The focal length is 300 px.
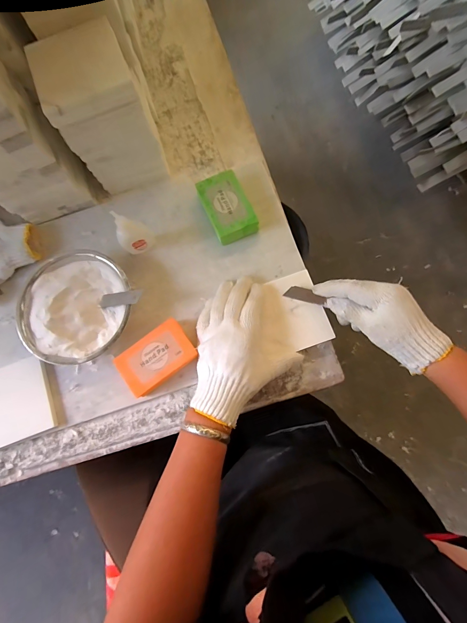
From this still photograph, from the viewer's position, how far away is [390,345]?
1.115 ft

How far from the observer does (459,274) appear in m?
1.280

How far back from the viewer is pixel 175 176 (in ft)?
1.575

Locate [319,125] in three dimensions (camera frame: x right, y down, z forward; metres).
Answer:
(0.403, -0.872, 1.413)

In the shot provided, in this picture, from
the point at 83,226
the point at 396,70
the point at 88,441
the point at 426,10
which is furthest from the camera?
the point at 396,70

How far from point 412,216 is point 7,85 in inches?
57.09

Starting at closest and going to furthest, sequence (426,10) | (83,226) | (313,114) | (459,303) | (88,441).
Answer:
(88,441), (83,226), (426,10), (459,303), (313,114)

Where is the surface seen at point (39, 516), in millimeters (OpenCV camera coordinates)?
(-754, 797, 1171)

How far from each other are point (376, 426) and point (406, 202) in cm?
97.1

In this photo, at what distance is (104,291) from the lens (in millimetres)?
416

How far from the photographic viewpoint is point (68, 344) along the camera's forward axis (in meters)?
0.385

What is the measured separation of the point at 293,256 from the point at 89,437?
1.235ft

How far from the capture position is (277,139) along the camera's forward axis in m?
1.450

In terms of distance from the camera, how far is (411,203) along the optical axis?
4.383 ft

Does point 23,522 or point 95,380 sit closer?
point 95,380

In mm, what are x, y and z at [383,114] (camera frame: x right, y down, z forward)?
(627, -821, 1256)

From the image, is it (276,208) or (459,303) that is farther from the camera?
(459,303)

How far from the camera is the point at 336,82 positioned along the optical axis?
136.7cm

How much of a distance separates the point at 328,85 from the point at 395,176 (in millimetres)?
527

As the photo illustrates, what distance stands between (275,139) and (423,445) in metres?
1.465

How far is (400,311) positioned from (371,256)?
43.31 inches

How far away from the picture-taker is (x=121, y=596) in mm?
255

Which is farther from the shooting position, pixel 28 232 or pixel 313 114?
pixel 313 114
